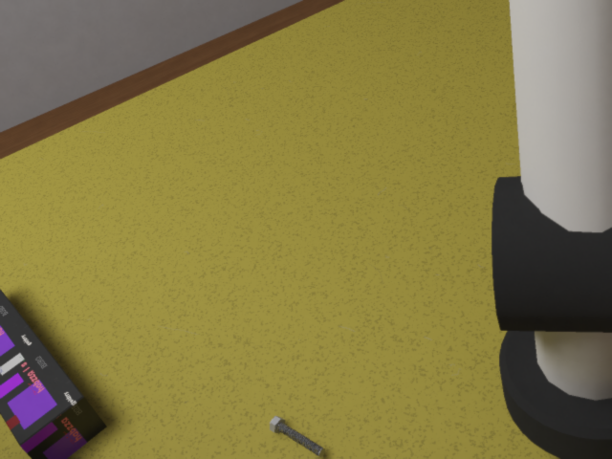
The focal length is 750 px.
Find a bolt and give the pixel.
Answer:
(295, 435)

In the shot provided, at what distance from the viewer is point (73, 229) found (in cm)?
71.1

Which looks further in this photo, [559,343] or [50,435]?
[50,435]

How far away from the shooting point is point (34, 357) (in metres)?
0.537

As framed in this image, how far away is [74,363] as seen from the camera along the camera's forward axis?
0.575 metres

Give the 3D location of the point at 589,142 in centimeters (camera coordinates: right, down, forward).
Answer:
(12.0, -3.7, 31.7)

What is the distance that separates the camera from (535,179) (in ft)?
1.120

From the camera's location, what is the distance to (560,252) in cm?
33.6

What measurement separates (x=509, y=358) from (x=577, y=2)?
0.212 meters

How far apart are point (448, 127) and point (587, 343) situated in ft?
1.106

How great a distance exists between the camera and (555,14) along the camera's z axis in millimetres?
302

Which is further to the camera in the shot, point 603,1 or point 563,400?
point 563,400

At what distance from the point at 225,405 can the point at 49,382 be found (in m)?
0.122

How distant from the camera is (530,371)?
1.381ft

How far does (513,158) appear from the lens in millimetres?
617

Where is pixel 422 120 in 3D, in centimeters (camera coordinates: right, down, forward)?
(10.7, -10.1, 69.2)

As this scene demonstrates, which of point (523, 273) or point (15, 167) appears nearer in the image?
point (523, 273)

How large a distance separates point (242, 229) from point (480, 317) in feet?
0.752
